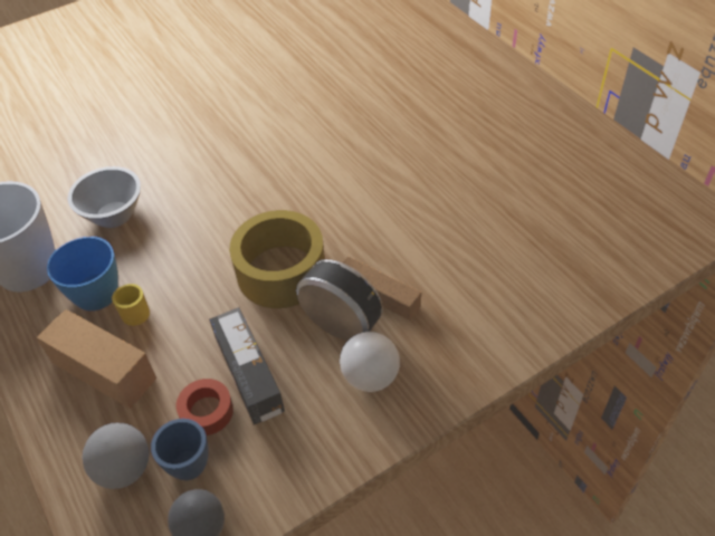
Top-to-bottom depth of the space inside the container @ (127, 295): 1.2 inches
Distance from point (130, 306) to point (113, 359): 2.9 inches
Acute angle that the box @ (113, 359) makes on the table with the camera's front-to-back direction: 56 deg
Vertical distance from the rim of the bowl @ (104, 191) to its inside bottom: 1.4 inches
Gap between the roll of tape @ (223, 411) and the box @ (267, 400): 0.4 inches
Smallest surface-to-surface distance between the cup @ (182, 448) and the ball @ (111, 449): 0.3 inches
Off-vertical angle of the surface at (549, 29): 0 deg
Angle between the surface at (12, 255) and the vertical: 6 deg
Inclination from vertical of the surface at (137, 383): 0 deg
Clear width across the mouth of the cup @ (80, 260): 2.6 inches
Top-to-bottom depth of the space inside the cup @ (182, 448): 1.6 inches
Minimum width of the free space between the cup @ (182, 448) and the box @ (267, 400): 1.8 inches
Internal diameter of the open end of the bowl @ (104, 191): 3.0 inches
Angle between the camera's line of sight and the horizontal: 50 deg
